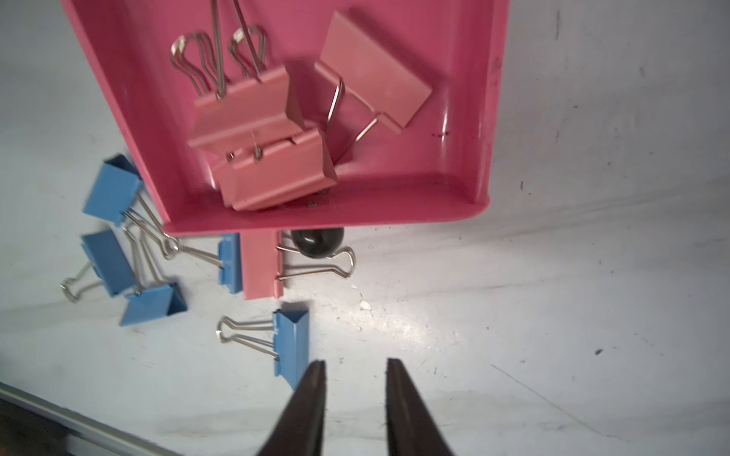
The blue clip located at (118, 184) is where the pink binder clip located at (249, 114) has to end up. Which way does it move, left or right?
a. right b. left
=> b. left
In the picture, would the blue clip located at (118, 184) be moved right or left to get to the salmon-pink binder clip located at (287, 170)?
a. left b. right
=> b. right
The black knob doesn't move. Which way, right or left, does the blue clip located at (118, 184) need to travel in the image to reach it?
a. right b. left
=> a. right
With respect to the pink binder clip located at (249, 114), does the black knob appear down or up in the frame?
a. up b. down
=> b. down
